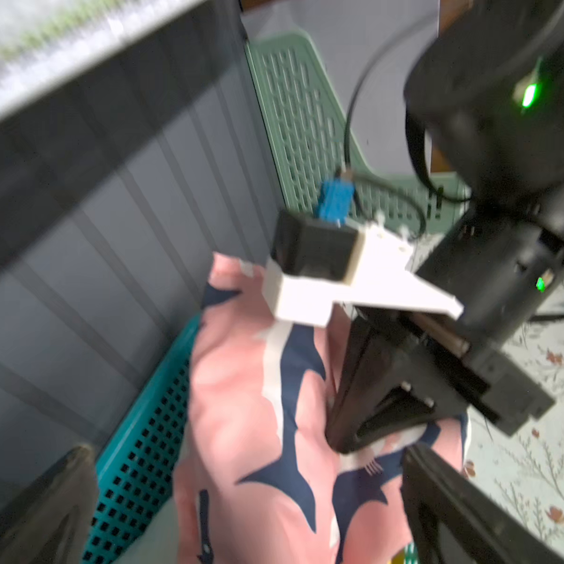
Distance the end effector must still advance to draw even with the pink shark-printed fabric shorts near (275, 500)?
Around 3.5 cm to go.
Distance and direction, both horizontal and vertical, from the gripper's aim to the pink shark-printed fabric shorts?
1.5 cm right and 8.0 cm down, then it's aligned.
